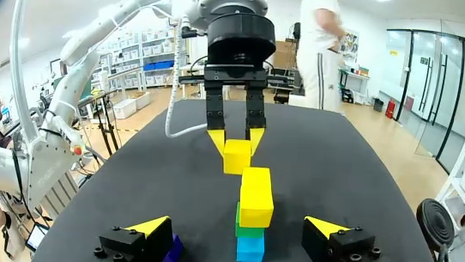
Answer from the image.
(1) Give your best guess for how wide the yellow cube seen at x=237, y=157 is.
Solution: 0.030 metres.
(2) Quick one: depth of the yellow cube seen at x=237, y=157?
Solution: 0.207 metres.
